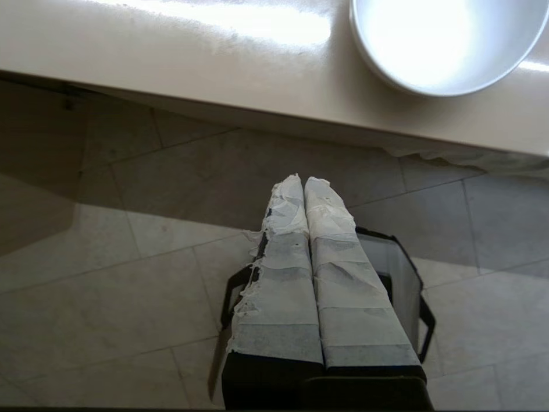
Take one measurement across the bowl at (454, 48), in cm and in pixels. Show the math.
Physical size: about 9.9 cm
Opposite edges: (359, 48), (532, 48)
Size in pixels = 532 - 359 = 173 px
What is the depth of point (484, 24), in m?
0.247
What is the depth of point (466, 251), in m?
1.232
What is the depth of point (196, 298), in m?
1.288
